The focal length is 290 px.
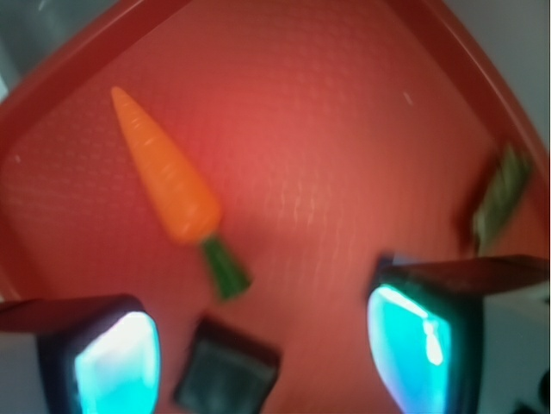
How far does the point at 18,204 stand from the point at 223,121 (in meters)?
0.141

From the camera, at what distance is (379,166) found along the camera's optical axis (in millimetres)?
169

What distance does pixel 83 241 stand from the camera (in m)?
0.169

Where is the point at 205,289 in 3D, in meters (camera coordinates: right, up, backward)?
(-0.033, -0.046, -0.166)

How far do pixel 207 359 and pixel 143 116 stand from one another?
0.476 feet

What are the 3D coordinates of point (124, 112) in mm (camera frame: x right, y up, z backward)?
(-84, 60, -169)

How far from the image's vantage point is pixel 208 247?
6.49 inches

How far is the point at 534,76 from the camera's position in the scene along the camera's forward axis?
174mm

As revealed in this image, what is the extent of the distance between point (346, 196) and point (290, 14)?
0.394 feet

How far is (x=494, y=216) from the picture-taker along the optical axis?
161mm

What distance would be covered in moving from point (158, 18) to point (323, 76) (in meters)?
0.110

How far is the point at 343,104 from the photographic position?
6.73 inches

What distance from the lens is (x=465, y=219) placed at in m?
0.166

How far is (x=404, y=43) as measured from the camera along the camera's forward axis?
172mm

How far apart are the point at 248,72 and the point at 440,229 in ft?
0.493

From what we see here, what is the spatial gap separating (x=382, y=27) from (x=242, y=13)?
0.090 meters

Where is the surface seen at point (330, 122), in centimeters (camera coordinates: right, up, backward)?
(4.1, 5.4, -17.1)

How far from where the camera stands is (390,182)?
16.8cm
